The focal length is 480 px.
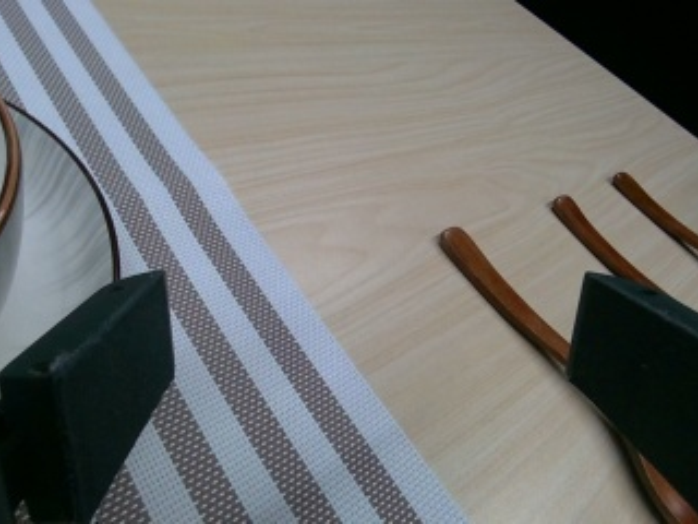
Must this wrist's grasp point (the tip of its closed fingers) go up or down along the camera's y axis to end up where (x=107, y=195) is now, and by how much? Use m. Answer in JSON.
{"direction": "up", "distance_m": 0.034}

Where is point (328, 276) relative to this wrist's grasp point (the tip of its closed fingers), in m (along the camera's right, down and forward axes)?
(-0.014, -0.001, 0.089)

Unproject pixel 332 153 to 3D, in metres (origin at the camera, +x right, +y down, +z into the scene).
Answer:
(-0.009, -0.058, 0.257)

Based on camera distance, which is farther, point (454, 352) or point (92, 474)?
point (454, 352)

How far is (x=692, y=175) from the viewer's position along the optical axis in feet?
1.367

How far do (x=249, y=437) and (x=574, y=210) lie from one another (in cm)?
24.1

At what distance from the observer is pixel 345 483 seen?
152 mm

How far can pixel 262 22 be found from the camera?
0.321 meters

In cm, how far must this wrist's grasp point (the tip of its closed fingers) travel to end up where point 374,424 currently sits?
7.4

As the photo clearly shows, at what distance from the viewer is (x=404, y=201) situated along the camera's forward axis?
25.3 centimetres

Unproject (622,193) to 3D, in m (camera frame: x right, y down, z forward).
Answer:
(0.198, -0.050, 0.349)

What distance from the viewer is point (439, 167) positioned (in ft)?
0.939

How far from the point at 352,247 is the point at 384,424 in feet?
0.267

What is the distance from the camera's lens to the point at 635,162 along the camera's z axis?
0.393 metres

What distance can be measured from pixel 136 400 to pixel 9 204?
4.4cm

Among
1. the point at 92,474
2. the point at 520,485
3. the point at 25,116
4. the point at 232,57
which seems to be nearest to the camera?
the point at 92,474

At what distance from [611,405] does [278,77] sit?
257 millimetres

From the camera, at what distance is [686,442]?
7.4 centimetres

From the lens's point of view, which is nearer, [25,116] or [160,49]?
[25,116]

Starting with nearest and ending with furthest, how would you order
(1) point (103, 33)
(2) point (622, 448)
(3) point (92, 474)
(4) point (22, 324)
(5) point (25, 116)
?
(3) point (92, 474) → (4) point (22, 324) → (5) point (25, 116) → (2) point (622, 448) → (1) point (103, 33)

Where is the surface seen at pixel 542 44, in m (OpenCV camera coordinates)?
(0.202, -0.228, 0.503)

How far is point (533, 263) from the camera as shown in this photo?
0.260 metres

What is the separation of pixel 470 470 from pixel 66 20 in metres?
0.294

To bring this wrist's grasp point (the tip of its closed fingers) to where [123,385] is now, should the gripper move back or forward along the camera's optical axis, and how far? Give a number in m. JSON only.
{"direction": "back", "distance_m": 0.040}

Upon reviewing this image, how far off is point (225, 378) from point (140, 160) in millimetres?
108

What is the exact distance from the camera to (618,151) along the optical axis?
1.298ft

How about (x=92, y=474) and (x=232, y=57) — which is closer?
(x=92, y=474)
